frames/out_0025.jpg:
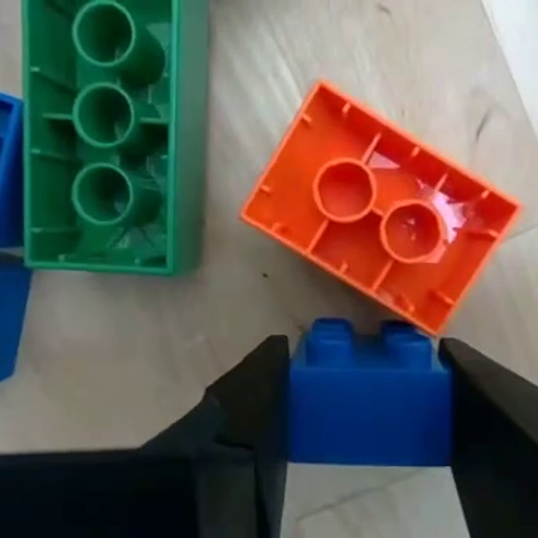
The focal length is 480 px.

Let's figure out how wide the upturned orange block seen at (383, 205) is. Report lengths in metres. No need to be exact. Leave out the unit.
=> 0.03
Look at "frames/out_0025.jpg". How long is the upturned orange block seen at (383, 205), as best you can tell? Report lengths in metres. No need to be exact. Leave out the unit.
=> 0.05
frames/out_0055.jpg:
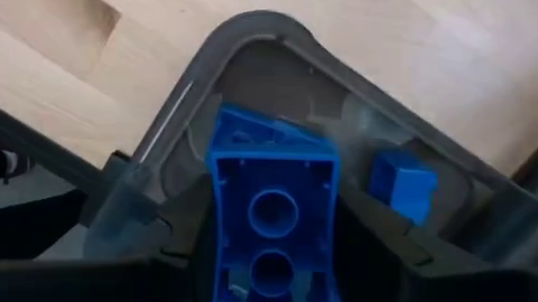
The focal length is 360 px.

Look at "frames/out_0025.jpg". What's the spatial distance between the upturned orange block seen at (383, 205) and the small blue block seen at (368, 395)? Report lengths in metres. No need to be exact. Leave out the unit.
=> 0.04
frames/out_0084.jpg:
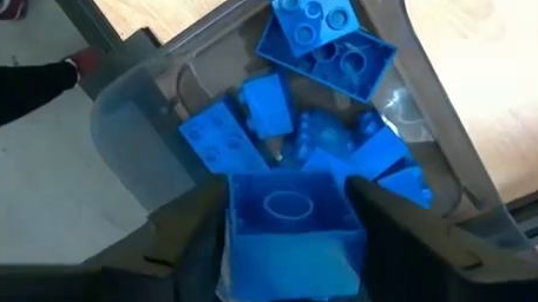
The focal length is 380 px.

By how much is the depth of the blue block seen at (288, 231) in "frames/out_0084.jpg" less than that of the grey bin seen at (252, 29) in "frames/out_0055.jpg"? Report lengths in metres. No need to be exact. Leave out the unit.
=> 0.12
